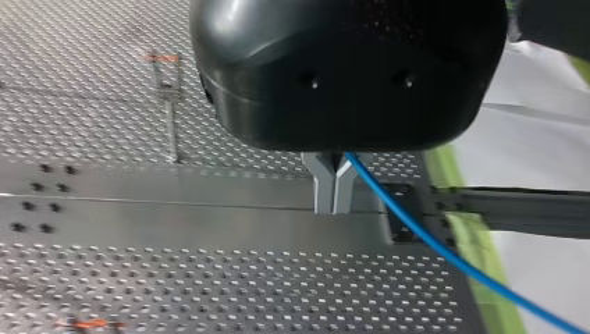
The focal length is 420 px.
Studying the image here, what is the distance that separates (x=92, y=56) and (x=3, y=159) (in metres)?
0.241

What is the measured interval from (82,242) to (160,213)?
0.299 ft

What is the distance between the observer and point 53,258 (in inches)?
18.58

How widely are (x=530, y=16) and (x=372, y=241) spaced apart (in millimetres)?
694

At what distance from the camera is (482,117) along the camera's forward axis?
74.7cm

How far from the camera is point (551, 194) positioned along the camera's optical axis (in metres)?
0.649

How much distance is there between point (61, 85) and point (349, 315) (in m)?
0.542

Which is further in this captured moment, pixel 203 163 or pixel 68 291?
pixel 203 163

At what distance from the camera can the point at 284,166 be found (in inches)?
23.98

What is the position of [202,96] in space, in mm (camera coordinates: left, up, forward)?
(154, 128, 679)

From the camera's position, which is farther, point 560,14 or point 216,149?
point 560,14

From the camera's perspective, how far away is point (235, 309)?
1.521ft

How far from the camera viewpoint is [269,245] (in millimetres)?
521

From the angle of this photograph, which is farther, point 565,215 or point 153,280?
point 565,215

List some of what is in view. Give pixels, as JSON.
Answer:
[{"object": "blue cable", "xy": [418, 233]}]

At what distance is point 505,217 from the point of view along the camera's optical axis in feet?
1.990

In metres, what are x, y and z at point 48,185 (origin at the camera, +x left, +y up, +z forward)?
(0.314, -0.012, 0.532)

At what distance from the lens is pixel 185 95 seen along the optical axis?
2.218 ft
